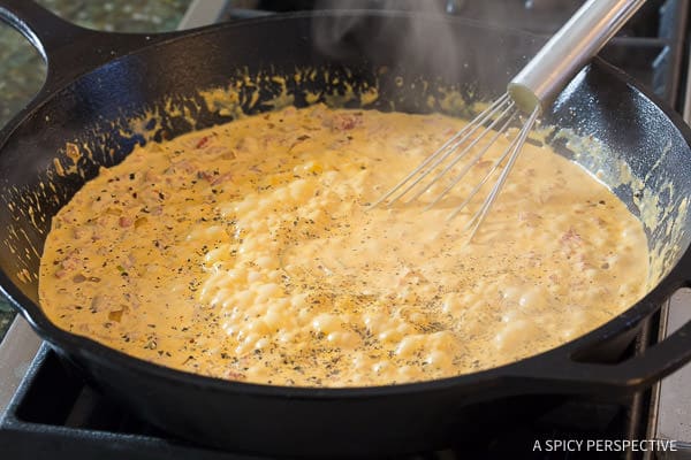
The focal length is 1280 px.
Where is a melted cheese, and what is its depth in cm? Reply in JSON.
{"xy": [329, 258], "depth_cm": 56.3}
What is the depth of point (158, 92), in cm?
62.9
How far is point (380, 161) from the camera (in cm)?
62.7
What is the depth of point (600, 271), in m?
0.554
